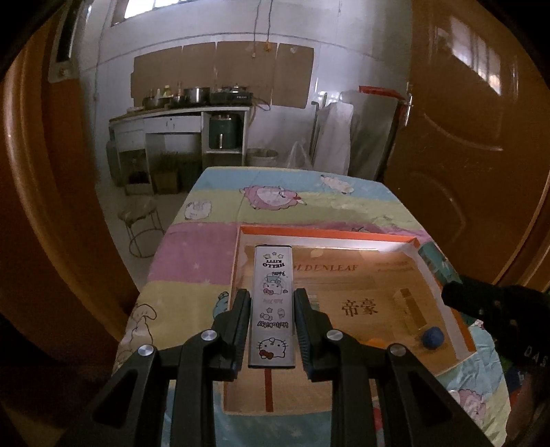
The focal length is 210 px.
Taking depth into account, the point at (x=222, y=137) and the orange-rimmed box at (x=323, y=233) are 1.506 m apart.
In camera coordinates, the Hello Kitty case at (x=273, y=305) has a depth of 0.115 m.
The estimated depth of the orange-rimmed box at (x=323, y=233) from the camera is 0.298 m.
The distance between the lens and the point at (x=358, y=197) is 0.478 m.
